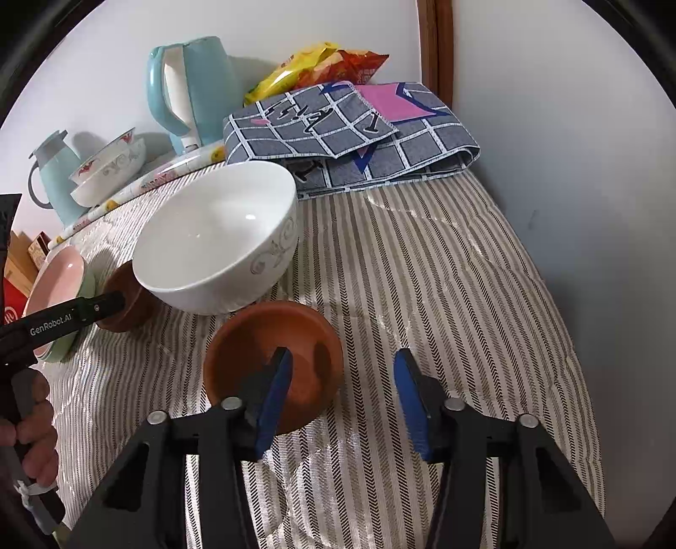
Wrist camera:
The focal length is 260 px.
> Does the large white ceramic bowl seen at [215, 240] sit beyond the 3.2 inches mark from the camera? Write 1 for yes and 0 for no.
1
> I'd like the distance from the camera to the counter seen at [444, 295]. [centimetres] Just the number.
16.3
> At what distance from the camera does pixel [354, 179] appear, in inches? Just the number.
9.2
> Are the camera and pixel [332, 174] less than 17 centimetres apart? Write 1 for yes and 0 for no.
0
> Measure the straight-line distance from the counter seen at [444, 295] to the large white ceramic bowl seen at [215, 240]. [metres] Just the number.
0.175
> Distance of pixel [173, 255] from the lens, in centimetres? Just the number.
16.3
